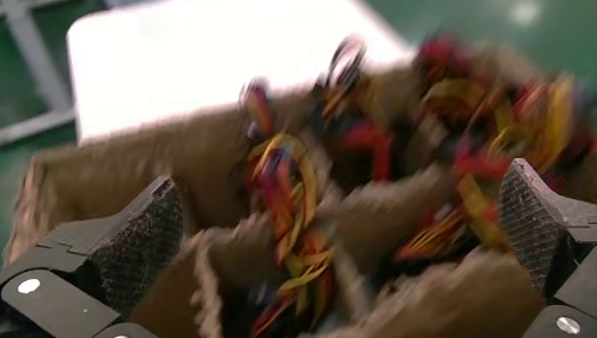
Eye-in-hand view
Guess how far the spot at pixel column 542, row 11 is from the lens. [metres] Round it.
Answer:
2.05 metres
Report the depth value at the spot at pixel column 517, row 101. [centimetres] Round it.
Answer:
37 centimetres
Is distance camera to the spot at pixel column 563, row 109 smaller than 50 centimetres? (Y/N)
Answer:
Y
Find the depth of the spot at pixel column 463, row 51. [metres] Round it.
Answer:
0.37 metres
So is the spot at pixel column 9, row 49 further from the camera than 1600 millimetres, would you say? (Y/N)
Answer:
Y
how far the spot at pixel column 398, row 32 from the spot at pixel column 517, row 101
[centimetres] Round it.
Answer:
174 centimetres
